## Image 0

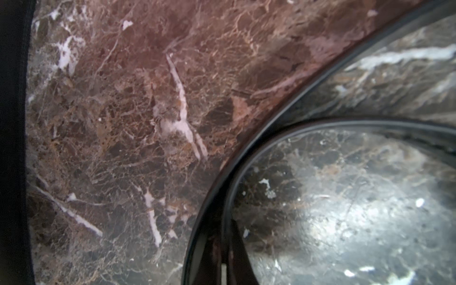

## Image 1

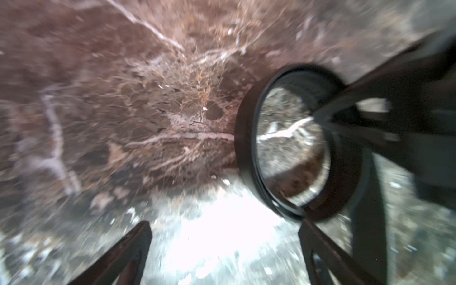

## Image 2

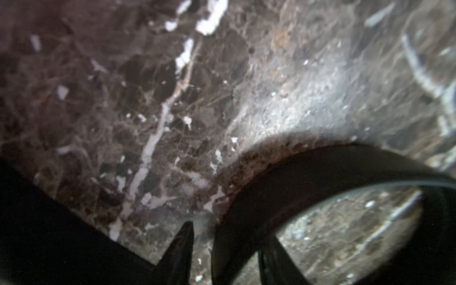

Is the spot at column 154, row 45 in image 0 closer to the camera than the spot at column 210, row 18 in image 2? No.
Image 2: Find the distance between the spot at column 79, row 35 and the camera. 6.9 cm.
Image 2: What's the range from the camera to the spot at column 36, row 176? 8.8 cm.
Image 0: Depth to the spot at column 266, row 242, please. 9.8 cm.
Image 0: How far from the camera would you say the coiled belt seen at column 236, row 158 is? 9.5 cm.
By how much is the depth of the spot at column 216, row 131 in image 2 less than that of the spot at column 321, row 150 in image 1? 7.9 cm.
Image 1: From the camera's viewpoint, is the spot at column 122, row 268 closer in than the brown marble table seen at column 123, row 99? Yes.
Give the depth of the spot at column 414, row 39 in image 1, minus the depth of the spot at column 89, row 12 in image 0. 7.2 cm.
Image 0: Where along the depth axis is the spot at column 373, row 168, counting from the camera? 8.2 cm.
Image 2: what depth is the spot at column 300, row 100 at 8.5 cm.
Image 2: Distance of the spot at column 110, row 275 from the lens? 10.3 cm.
